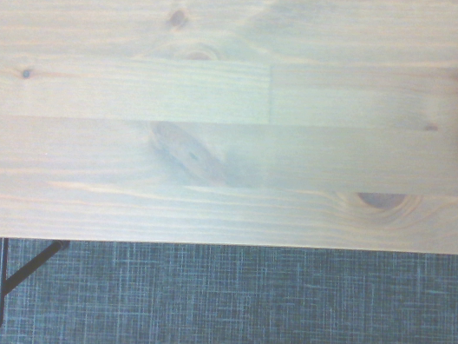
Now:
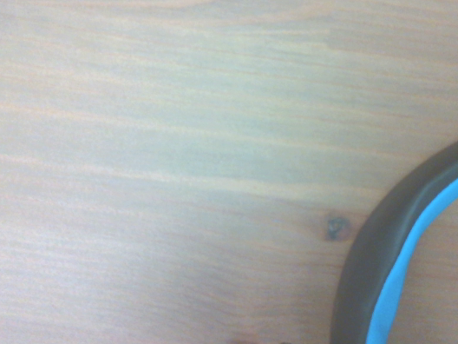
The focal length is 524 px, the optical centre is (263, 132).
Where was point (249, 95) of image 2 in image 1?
[421, 27]
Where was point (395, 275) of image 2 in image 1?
out of view
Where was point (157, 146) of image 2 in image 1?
[386, 52]
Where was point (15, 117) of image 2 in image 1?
[327, 46]
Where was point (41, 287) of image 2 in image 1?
[346, 113]
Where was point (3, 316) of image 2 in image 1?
[332, 126]
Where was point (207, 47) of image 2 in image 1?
[401, 9]
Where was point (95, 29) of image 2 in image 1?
[355, 7]
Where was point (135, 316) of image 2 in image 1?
[386, 121]
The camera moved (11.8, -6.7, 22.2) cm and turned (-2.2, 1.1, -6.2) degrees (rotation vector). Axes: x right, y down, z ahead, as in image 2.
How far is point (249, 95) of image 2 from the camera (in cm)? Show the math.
Match in image 1: (421, 27)
Lens distortion: small
Corrected for the turn = (421, 27) rotated by (2.2, -1.1, 6.2) degrees = (423, 24)
Parallax in x = 423 - 249 = 174 px
Pixels from centre = 423 - 263 = 160 px
Depth = (focal length * move right - pixels from centre * move ahead) / parallax = (524 * 11.8 - 160 * 22.2) / 174 = (6183.2 - 3552) / 174 = 2631.2 / 174 = 15.1 cm
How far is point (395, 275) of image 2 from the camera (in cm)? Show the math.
Match in image 1: out of view, so can't triangulate
Depth by eye ≈ 13.1 cm
